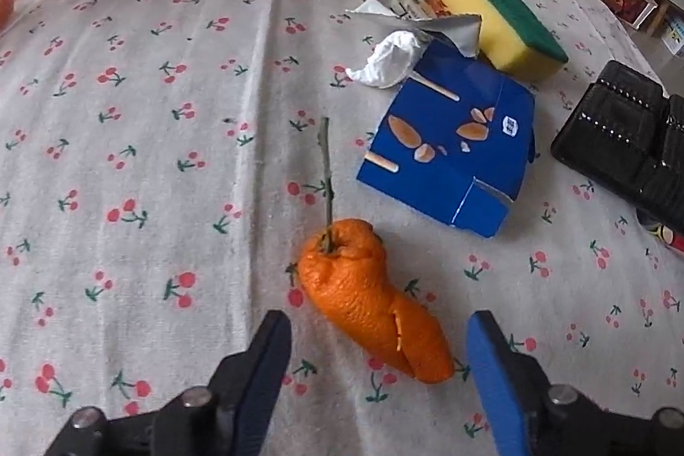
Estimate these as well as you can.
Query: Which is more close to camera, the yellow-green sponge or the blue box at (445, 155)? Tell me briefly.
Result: The nearer one is the blue box.
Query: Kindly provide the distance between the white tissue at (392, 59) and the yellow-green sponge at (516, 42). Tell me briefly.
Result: Roughly 0.075 meters in a straight line.
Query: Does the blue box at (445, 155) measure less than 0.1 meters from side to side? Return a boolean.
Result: true
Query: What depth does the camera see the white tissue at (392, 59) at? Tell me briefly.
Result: Close to 0.179 meters.
